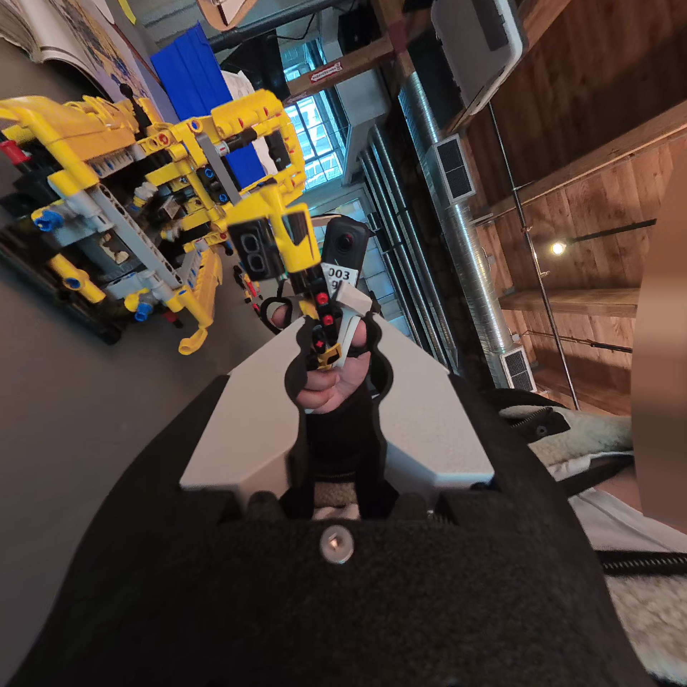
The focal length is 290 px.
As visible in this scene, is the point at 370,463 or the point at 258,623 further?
the point at 370,463

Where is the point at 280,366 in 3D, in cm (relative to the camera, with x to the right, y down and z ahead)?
(-2.1, 0.8, 9.7)

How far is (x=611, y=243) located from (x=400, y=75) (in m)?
3.364

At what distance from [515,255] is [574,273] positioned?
2.951ft

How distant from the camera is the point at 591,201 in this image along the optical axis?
274.1cm

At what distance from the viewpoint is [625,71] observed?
210.1cm

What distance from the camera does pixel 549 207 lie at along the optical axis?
320.6 centimetres

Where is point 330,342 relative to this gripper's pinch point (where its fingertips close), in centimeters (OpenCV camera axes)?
(-0.8, 1.4, 1.5)

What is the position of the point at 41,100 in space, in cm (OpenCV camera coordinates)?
(-12.3, -9.9, 11.7)

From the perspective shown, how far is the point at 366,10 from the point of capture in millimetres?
4314

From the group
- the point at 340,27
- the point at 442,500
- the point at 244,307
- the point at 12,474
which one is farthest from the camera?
the point at 340,27

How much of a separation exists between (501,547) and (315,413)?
0.272 m

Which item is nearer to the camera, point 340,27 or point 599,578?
point 599,578

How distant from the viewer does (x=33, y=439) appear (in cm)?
10.4

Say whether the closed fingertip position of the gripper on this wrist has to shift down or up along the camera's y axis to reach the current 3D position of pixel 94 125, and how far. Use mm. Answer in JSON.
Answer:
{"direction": "up", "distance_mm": 90}

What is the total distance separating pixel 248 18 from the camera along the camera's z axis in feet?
11.709

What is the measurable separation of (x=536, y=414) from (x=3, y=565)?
0.424m

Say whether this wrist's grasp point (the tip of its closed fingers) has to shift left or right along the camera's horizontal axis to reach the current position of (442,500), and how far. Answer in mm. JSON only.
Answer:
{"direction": "right", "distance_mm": 22}

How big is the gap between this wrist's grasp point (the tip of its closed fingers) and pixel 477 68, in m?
0.879

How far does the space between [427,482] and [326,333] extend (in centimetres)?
10.8

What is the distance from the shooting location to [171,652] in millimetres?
39

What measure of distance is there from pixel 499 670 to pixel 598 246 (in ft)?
12.842

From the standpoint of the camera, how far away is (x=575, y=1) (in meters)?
2.215

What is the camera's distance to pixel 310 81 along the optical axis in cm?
377.2

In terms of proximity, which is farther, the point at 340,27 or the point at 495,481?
the point at 340,27

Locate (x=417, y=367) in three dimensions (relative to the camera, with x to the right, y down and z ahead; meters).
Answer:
(0.025, 0.008, 0.097)

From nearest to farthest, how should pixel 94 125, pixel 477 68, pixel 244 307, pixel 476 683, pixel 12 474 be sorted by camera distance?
1. pixel 476 683
2. pixel 12 474
3. pixel 94 125
4. pixel 244 307
5. pixel 477 68
